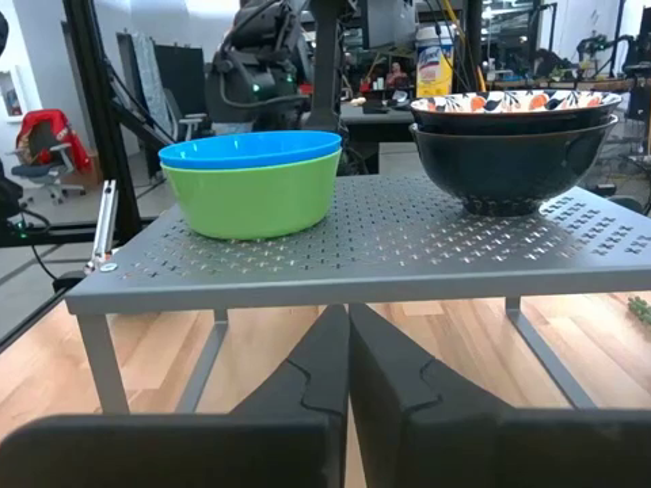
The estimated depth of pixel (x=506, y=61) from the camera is 4.56 m.
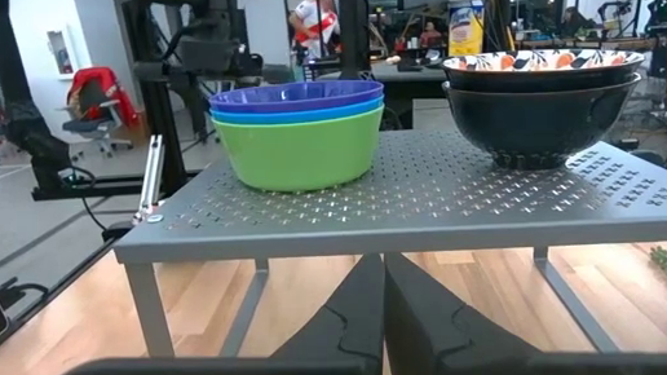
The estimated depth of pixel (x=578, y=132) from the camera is 0.23 m.
